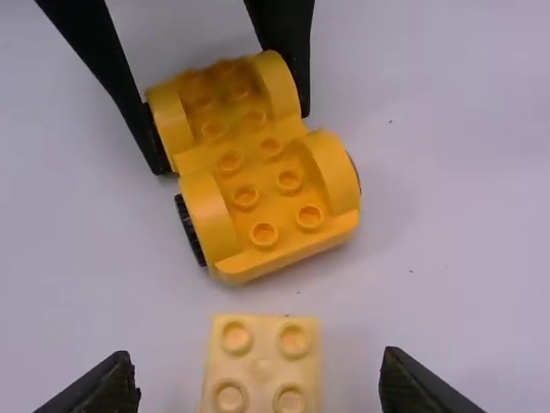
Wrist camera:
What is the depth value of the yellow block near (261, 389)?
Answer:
4 inches
